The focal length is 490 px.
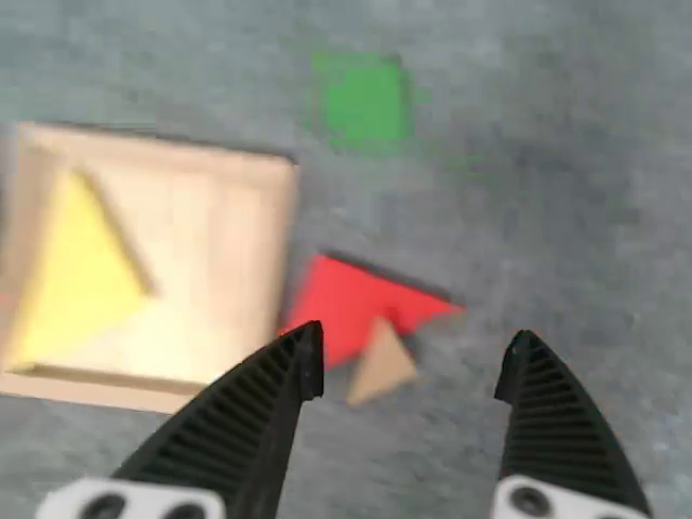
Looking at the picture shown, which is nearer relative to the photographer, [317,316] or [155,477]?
[155,477]

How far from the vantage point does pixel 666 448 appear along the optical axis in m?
0.244

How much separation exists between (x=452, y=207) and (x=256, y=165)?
0.093 meters

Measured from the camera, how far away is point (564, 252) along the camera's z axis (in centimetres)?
23.5

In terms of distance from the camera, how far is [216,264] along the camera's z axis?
22.5cm

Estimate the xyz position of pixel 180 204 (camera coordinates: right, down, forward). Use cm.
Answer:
(-8.0, -2.5, 22.3)

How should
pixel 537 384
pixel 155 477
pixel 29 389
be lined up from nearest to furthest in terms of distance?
pixel 155 477, pixel 537 384, pixel 29 389

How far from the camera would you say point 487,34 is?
22.8 cm

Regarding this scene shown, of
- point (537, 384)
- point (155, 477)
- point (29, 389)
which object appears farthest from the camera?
point (29, 389)

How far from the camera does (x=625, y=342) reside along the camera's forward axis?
239 mm

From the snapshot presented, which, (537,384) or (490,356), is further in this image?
(490,356)

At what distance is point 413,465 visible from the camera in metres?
0.238

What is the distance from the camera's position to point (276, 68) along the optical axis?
0.225m

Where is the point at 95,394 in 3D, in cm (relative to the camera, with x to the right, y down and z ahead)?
(-11.7, 6.0, 21.9)

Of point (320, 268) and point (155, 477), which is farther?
point (320, 268)

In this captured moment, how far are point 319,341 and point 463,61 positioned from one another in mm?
164

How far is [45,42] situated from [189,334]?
14.8 centimetres

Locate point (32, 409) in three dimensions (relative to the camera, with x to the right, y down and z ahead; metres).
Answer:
(-0.150, 0.069, 0.227)

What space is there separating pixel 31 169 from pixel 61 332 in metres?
0.073

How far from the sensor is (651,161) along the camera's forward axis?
23.4 centimetres

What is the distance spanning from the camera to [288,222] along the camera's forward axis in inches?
8.89

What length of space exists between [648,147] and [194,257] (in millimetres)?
221

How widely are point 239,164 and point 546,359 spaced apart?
0.514 ft
